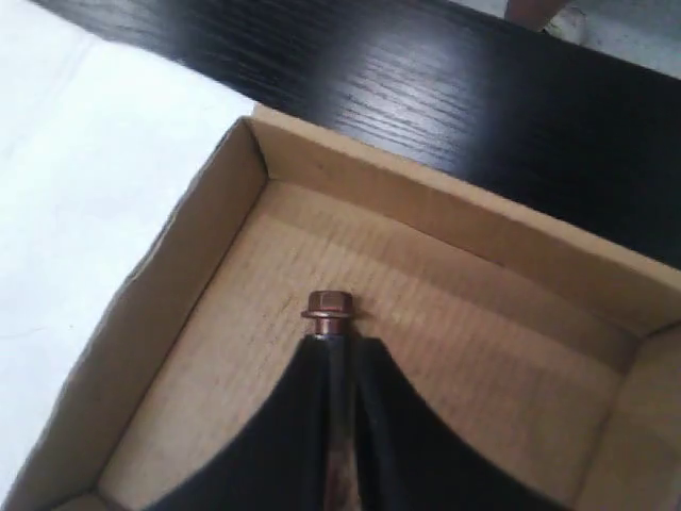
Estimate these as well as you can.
Judging from the image, how far is the spot at (461, 21) from the spot at (454, 482)? Answer in cm.
Answer: approximately 21.8 cm
Judging from the image, how far is the spot at (469, 451) from the spot at (25, 48)? Answer in cm.
Answer: approximately 28.0 cm
Judging from the image, how far is the spot at (211, 362) from the spot at (200, 458)? Answer in cm.
Answer: approximately 3.5 cm
What distance separates the spot at (211, 362) from the camera? Answer in cm.
Answer: approximately 20.8 cm
depth of the spot at (454, 482)
Answer in cm.
Answer: approximately 6.5 cm
What distance is the spot at (25, 48) from the camera at? Answer in cm.
Answer: approximately 25.7 cm
Camera distance of the spot at (461, 21)? Answer in cm.
Answer: approximately 23.8 cm
